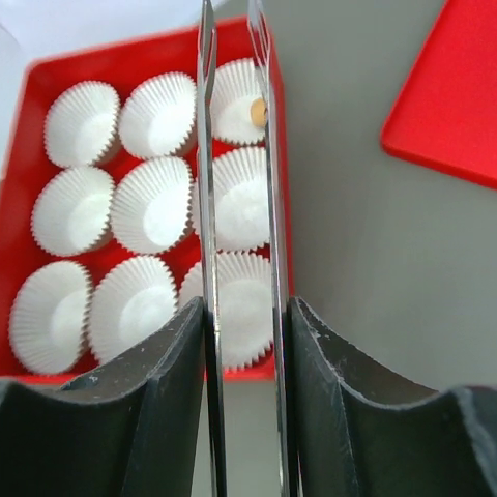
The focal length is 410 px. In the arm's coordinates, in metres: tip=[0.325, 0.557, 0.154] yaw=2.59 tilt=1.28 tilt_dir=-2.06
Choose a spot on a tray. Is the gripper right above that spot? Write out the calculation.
Tray: pixel (491, 109)
Going straight down, the gripper lands at: (290, 358)
Error right in the image ≈ 0.153 m
Error up in the image ≈ 0.167 m
Image right, in the arm's axes = (cos(yaw), sin(yaw)) = (cos(2.59), sin(2.59)) = (-0.852, 0.524)
Image up, in the arm's axes = (-sin(yaw), cos(yaw)) = (-0.524, -0.852)
Move = error right · image right + error up · image up = 0.153 · (-0.852, 0.524) + 0.167 · (-0.524, -0.852) = (-0.218, -0.062) m
New position = tip + move = (0.325, 0.557) + (-0.218, -0.062) = (0.107, 0.495) m
Length of the move = √((-0.218)² + (-0.062)²) = 0.227 m
Lined up (within 0.02 m)? 0.227 ≥ 0.02, so no
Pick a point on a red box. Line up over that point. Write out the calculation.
Red box: pixel (125, 64)
Going straight down, the gripper lands at: (290, 358)
Error right in the image ≈ -0.120 m
Error up in the image ≈ 0.229 m
Image right, in the arm's axes = (cos(yaw), sin(yaw)) = (cos(2.59), sin(2.59)) = (-0.852, 0.524)
Image up, in the arm's axes = (-sin(yaw), cos(yaw)) = (-0.524, -0.852)
Move = error right · image right + error up · image up = -0.120 · (-0.852, 0.524) + 0.229 · (-0.524, -0.852) = (-0.018, -0.258) m
New position = tip + move = (0.325, 0.557) + (-0.018, -0.258) = (0.307, 0.299) m
Length of the move = √((-0.018)² + (-0.258)²) = 0.259 m
Lined up before moving (within 0.02 m)? 0.259 ≥ 0.02, so no
